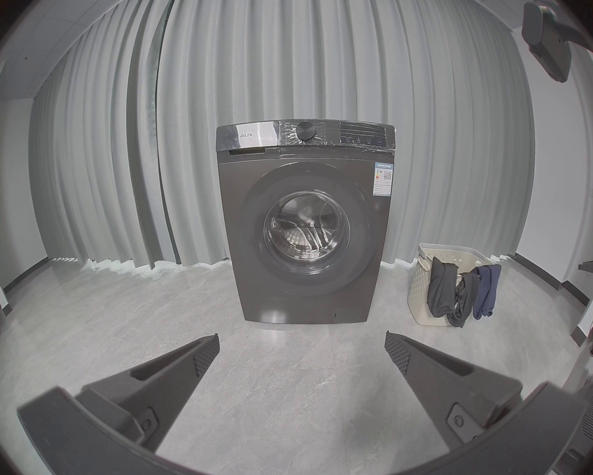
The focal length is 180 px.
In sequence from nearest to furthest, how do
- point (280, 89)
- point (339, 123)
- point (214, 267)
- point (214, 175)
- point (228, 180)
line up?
point (339, 123) < point (228, 180) < point (280, 89) < point (214, 175) < point (214, 267)

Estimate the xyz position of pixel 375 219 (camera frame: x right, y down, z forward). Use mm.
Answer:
(249, -59, 535)

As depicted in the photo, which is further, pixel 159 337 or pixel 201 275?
pixel 201 275

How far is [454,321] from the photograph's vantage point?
574 mm

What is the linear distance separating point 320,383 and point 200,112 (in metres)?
1.598

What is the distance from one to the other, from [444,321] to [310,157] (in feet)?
3.107

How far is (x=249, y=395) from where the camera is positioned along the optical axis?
466 millimetres

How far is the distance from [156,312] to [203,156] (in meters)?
1.029

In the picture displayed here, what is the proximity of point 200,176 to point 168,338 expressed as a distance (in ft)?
3.296

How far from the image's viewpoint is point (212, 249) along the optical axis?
128.1cm

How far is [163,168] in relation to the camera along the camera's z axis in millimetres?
1009

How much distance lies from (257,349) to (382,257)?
1087 mm

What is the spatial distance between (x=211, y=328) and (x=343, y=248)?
71.0cm

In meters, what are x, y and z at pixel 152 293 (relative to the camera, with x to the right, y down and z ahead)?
(-0.979, 0.365, 0.972)

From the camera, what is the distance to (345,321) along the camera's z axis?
0.757 meters

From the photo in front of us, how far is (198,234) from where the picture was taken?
1230 millimetres

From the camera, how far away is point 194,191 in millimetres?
1106

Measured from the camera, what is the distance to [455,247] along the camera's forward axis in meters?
0.774

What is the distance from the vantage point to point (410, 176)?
3.393 ft

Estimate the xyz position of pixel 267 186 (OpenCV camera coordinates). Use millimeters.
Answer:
(-87, -155, 535)

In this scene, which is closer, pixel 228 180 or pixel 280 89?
pixel 228 180

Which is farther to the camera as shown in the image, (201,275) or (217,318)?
(201,275)

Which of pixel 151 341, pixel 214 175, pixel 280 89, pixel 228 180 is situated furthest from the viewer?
pixel 214 175
